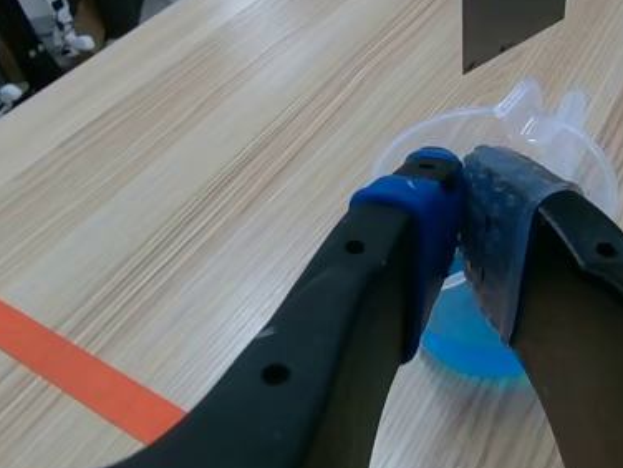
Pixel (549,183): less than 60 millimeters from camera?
no
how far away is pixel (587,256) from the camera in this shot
approx. 8.9 centimeters
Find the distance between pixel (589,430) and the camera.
approx. 9.2 centimeters
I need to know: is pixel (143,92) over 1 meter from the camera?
no
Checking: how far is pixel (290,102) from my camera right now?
approx. 45.0 centimeters
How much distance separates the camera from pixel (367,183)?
approx. 37.8 centimeters
